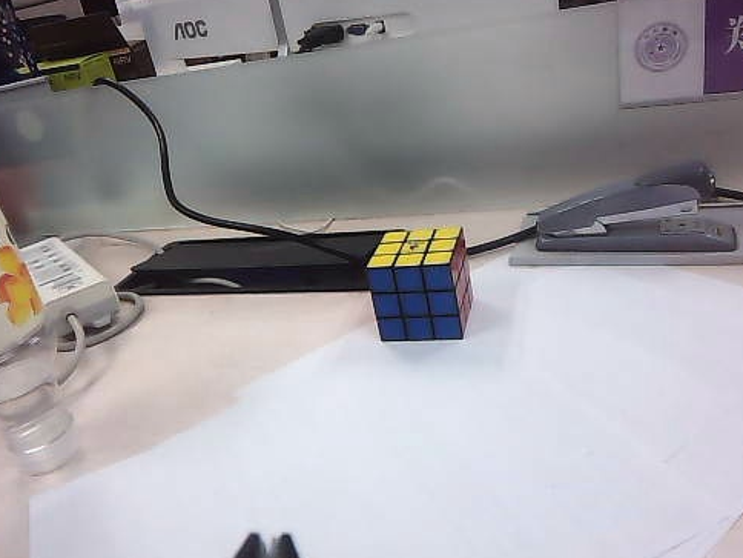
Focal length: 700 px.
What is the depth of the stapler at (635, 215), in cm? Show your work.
True size: about 5.2 cm
Edge pixels: (635, 179), (635, 251)
Size in the image = 251 - 179 = 72 px
Depth = focal length * true size / size in the image = 700 * 5.2 / 72 = 50.6 cm
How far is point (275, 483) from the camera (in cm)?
37.8
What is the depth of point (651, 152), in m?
0.571
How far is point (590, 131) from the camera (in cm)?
57.9
